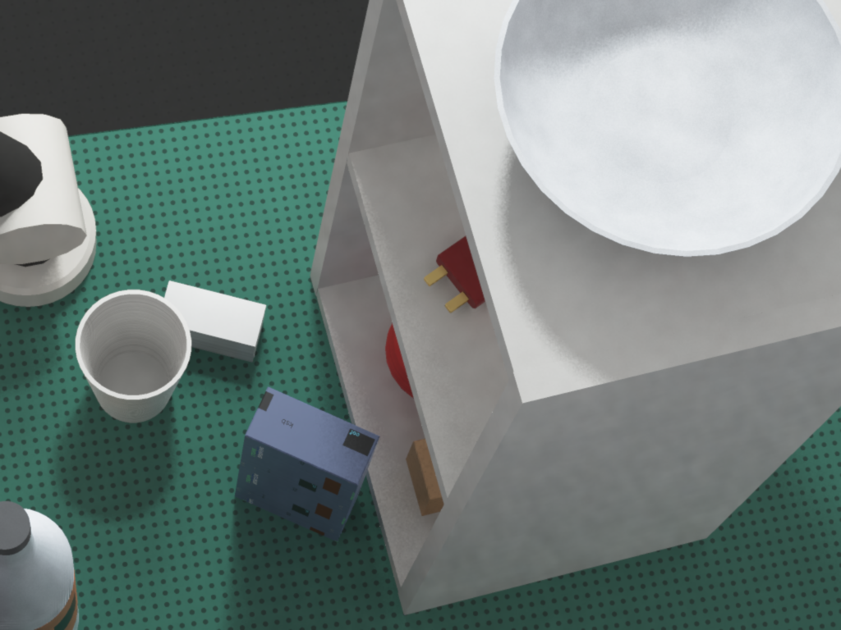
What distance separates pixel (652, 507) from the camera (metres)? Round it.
1.6m

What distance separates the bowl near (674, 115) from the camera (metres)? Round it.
1.3m

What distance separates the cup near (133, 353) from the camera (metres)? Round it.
1.8m

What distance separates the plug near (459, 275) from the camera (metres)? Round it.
1.5m

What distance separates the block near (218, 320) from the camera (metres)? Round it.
1.8m

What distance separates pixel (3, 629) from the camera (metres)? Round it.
1.6m

